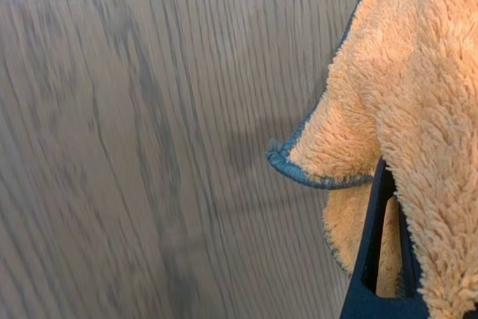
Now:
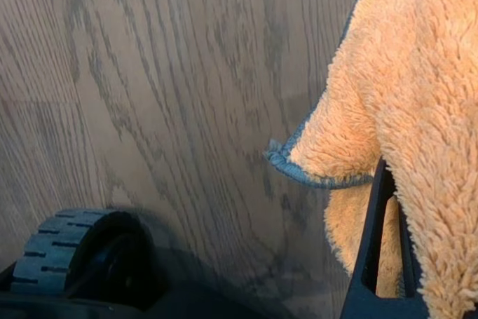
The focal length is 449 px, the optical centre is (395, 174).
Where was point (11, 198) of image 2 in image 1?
out of view
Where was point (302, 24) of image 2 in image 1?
[204, 271]
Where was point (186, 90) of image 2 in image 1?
out of view
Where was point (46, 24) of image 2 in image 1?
out of view
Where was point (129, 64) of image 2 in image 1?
out of view
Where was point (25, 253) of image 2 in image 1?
out of view
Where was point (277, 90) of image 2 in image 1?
out of view
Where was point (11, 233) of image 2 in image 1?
out of view
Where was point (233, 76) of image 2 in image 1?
out of view
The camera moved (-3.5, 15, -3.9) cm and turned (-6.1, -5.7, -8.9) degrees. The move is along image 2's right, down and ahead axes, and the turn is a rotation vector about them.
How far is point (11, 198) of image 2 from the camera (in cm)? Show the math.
Same point in image 1: out of view, so can't triangulate
Depth by eye: about 49.9 cm
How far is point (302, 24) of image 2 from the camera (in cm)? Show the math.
Same point in image 1: (204, 271)
Lens distortion: small
Corrected for the turn = (204, 271) rotated by (6.1, 5.7, 8.9) degrees = (249, 194)
Shift in y = 194 - 24 = 170 px
Pixels from centre = 194 - 174 = 20 px
Depth = (focal length * move down - pixels from centre * move ahead) / shift = (449 * 15 - 20 * (-3.9)) / 170 = (6735 - (-78)) / 170 = 6813 / 170 = 40.1 cm
